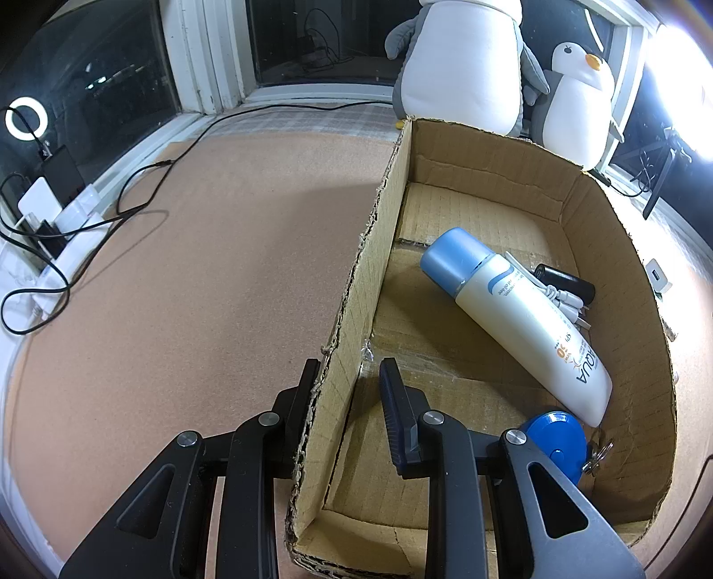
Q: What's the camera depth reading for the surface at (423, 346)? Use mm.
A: Around 139 mm.
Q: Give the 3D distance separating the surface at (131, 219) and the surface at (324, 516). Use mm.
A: Around 316 mm.
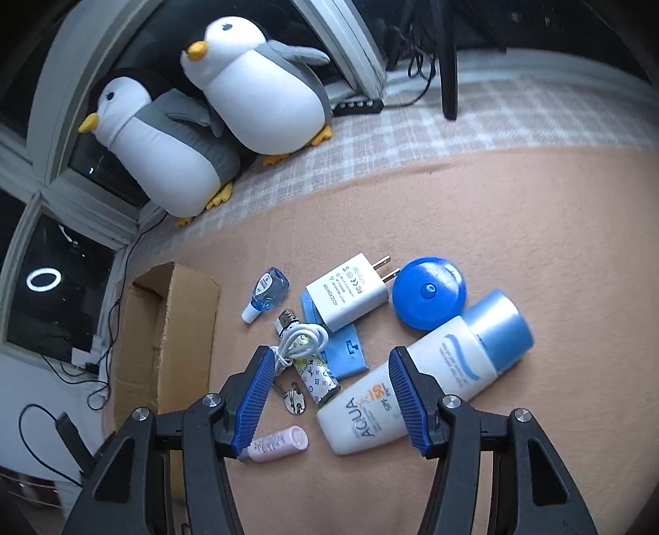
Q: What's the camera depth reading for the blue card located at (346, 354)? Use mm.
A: Around 172 mm.
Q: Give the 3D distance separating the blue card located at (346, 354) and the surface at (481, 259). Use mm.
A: Around 117 mm.
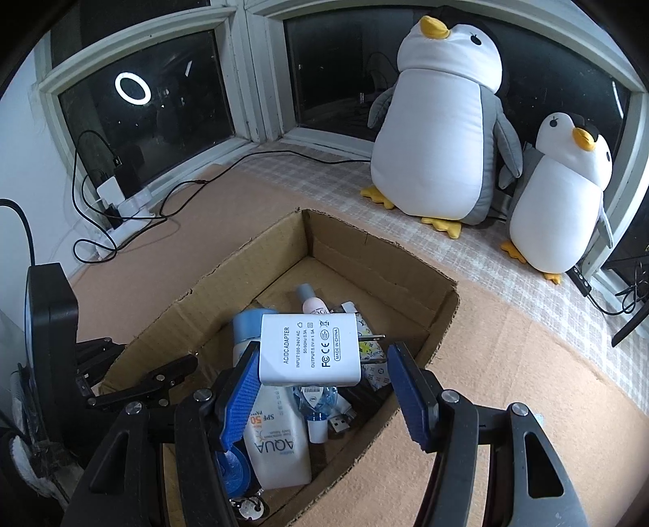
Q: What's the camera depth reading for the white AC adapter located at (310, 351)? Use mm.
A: Around 109 mm.
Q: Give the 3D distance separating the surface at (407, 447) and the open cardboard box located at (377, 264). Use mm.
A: Around 157 mm.
